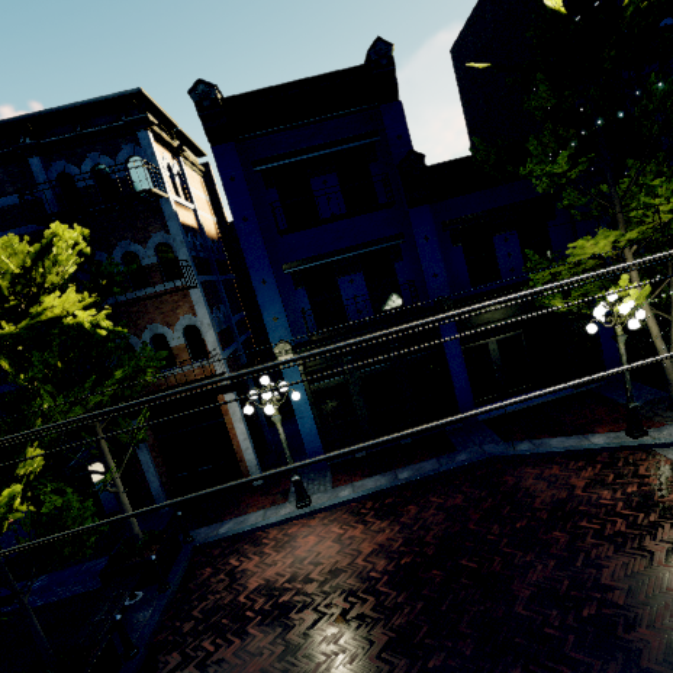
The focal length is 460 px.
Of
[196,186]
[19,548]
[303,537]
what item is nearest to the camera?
[19,548]

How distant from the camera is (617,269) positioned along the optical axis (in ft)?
7.67

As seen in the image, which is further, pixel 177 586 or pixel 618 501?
pixel 177 586

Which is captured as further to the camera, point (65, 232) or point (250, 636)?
point (65, 232)

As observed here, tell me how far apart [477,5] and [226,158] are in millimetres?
12367

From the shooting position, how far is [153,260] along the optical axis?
14.1m

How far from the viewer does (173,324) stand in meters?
14.4

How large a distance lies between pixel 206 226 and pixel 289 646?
14.5m

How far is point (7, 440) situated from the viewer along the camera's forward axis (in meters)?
2.39

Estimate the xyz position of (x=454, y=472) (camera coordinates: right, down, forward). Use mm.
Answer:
(3199, 3632, 12191)

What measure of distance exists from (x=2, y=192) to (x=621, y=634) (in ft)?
56.9

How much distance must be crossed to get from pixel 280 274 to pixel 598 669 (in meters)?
11.5

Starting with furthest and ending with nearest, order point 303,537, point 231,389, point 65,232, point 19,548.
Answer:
1. point 231,389
2. point 303,537
3. point 65,232
4. point 19,548

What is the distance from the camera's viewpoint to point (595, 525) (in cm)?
856

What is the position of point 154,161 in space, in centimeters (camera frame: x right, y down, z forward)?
(-506, -492, 1357)

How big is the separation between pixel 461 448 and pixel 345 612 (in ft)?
19.9

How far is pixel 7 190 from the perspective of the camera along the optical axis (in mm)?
13751

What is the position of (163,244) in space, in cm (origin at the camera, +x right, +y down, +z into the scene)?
(-506, -272, 1421)

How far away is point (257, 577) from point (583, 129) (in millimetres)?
14182

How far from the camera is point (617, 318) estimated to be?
10445 mm

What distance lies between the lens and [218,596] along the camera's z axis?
10.1 meters

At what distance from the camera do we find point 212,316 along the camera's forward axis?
15182 millimetres

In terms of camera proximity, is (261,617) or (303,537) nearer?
(261,617)
